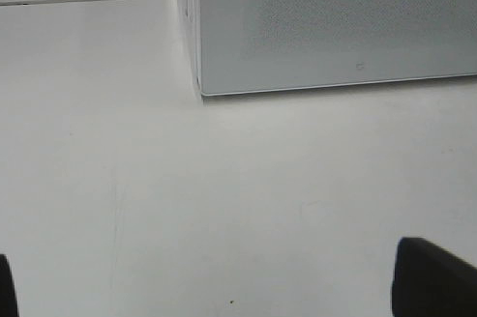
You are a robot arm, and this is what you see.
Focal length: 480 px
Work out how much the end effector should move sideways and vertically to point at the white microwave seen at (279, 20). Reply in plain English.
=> For the TCP to aim directly at the white microwave seen at (279, 20), the required in-plane correction is 7.6 centimeters to the right and 3.7 centimeters up.
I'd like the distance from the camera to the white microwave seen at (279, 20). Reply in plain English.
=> Relative to the camera, the white microwave seen at (279, 20) sits at a depth of 46.9 centimeters.
